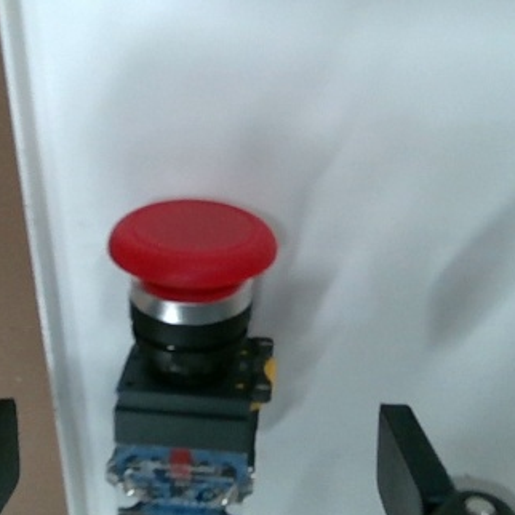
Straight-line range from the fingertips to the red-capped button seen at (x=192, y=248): 0.046 m.
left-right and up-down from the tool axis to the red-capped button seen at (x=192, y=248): 0.004 m to the left, 0.042 m up.
